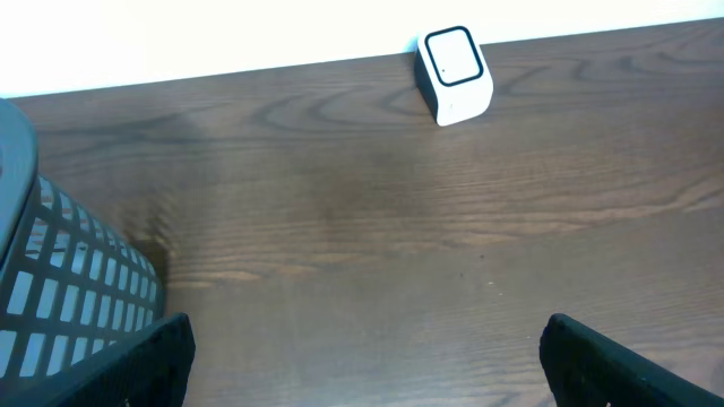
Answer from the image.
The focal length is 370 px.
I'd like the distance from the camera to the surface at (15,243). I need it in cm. ~22.8 cm
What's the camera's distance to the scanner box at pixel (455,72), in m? ~0.525 m
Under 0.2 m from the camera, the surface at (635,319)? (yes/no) no
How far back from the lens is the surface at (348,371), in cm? ~43.1 cm
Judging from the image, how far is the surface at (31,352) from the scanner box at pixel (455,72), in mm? ~533 mm
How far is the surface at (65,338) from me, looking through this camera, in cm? ~26.8 cm
